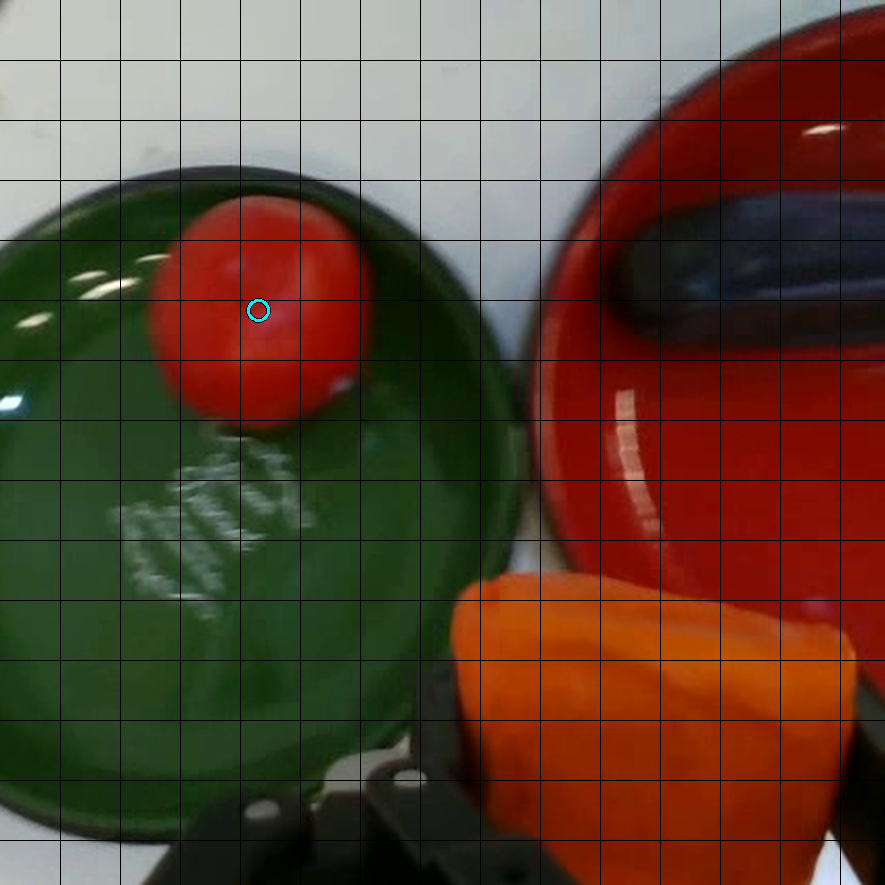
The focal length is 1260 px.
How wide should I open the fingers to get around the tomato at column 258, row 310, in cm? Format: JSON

{"answer_cm": 6.9}

